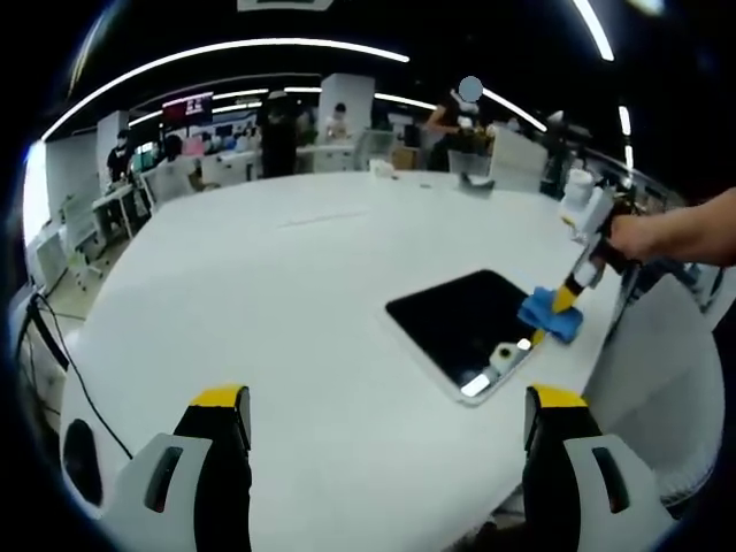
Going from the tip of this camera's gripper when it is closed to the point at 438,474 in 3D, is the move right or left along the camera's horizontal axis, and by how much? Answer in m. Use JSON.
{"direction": "right", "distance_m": 0.048}

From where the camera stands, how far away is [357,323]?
0.281 meters

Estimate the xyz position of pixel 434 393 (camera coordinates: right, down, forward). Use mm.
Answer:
(51, 106, 209)

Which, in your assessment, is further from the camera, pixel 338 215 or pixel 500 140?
pixel 500 140

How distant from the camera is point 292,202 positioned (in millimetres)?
656

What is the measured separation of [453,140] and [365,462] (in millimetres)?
1881

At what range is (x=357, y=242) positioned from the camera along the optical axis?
18.26 inches

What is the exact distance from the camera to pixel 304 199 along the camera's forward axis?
2.263ft

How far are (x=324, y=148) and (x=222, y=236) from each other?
2.540m

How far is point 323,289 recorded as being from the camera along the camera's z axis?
0.332m

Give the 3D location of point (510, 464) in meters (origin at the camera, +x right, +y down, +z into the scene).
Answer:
(0.112, 0.158, 0.144)

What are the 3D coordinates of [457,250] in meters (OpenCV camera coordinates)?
(0.155, -0.063, 0.474)

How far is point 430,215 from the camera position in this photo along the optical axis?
25.24 inches

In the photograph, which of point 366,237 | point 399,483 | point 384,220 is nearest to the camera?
point 399,483

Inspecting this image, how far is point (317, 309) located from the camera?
0.967ft

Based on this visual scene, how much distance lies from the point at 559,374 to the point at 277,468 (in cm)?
31.3

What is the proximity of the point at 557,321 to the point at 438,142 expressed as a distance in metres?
1.777

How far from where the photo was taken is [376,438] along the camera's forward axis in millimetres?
170

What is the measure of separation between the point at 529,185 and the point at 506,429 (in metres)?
1.694

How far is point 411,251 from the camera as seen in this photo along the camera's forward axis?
449 millimetres

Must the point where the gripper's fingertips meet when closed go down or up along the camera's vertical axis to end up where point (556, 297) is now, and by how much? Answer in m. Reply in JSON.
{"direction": "up", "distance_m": 0.027}

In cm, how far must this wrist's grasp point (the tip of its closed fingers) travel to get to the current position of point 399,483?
10.5

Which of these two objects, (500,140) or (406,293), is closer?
(406,293)

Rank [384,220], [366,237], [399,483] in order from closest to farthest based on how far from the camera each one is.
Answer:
1. [399,483]
2. [366,237]
3. [384,220]

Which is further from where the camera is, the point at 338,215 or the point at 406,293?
the point at 338,215

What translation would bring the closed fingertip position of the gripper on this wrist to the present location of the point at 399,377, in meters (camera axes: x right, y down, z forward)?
(0.021, 0.043, 0.099)

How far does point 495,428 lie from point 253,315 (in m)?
0.295
